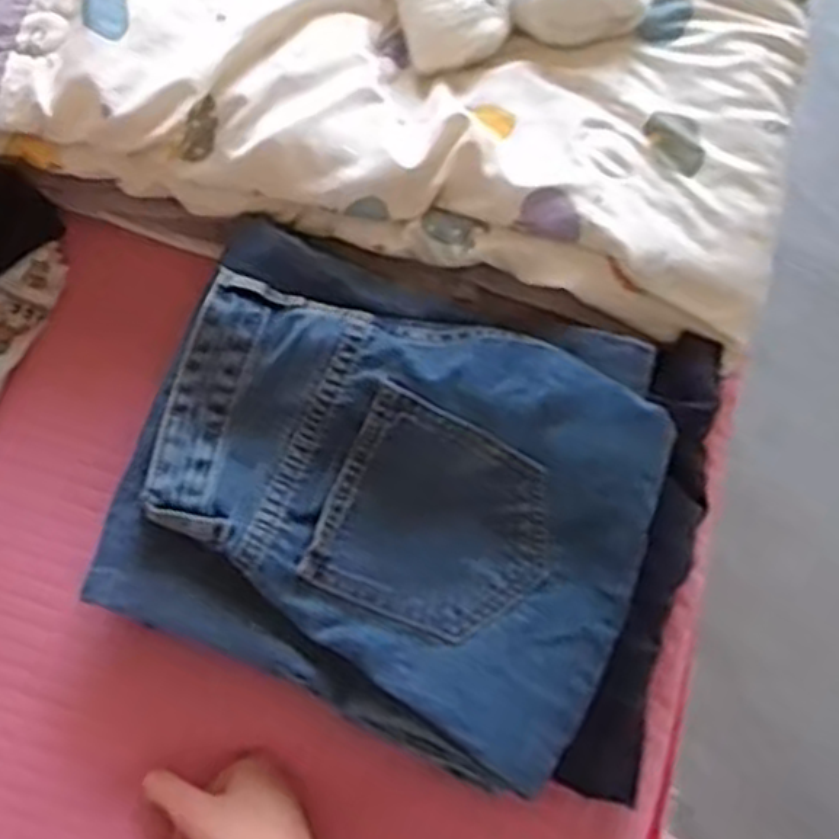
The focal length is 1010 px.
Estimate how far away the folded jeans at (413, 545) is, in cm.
57.6
